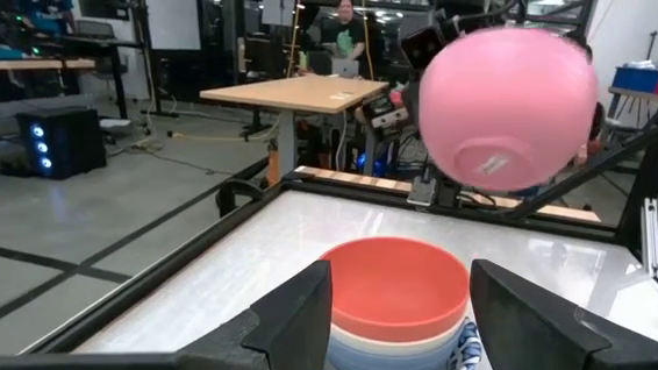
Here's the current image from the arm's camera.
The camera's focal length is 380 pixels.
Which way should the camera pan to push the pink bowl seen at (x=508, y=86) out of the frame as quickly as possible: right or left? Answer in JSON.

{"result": "left"}

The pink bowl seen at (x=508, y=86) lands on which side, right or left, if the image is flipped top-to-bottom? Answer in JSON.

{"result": "right"}

